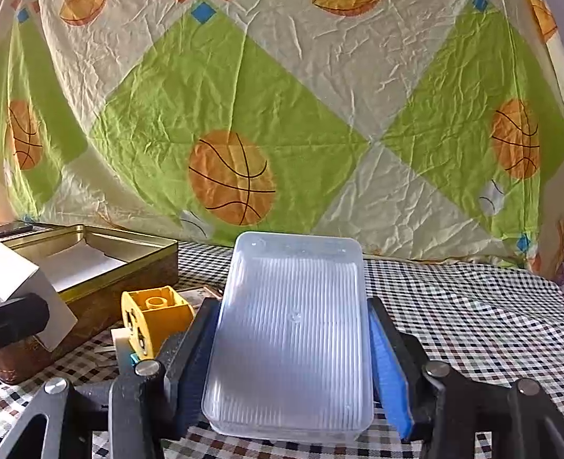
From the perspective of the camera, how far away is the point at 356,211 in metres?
0.546

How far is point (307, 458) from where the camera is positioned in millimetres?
149

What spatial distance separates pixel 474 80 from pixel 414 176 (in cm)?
23.6

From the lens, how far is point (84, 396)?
67 mm

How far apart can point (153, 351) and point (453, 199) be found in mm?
547

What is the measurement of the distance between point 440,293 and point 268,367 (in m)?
0.397

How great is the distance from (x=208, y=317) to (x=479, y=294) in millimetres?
452

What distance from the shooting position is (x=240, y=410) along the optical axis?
89mm

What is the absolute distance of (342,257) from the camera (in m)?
0.128

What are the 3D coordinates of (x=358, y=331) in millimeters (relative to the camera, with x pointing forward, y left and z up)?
(105, -26, -35)

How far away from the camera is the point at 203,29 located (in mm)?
499

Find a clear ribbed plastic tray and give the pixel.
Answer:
(290, 335)

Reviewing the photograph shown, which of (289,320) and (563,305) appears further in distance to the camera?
(563,305)

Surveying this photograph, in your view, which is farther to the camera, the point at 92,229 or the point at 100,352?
the point at 92,229

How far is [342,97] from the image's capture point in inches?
20.21

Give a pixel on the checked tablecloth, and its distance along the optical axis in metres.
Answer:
(523,364), 0.226 metres

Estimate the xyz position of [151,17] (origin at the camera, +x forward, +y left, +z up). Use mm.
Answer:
(494, 257, 408)

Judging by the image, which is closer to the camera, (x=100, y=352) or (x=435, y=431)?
(x=435, y=431)

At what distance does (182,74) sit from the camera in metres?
0.514
